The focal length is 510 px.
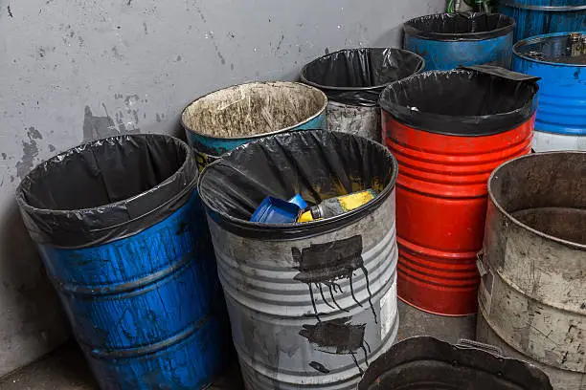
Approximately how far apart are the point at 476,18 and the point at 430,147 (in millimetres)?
1616

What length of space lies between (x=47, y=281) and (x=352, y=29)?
203cm

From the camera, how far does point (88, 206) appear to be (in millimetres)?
2010

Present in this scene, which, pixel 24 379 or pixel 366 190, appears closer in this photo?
pixel 366 190

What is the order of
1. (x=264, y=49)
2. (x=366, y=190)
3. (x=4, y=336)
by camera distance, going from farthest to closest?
1. (x=264, y=49)
2. (x=4, y=336)
3. (x=366, y=190)

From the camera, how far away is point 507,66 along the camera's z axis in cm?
277

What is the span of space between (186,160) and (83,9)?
2.29 feet

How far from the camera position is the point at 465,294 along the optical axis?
222cm

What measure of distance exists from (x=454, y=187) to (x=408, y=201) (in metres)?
0.21

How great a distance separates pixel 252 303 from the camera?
1.50m

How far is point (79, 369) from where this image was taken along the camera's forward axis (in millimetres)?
2201

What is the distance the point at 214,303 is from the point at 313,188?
0.58 metres

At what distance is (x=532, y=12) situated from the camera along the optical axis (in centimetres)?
312

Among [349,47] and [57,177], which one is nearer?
[57,177]

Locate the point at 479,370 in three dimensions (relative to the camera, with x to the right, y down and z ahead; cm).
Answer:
(53, 50, 147)

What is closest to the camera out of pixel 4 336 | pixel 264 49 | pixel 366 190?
pixel 366 190

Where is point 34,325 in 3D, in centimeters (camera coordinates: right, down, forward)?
(-110, 56, 217)

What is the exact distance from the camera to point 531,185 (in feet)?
6.52

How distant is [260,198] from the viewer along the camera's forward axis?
6.06 feet

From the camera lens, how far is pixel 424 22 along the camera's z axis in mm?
3113

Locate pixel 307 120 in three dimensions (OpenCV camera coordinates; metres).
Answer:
(0.06, -0.28, 1.95)

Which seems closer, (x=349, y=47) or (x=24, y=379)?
(x=24, y=379)

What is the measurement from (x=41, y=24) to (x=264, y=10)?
102 cm
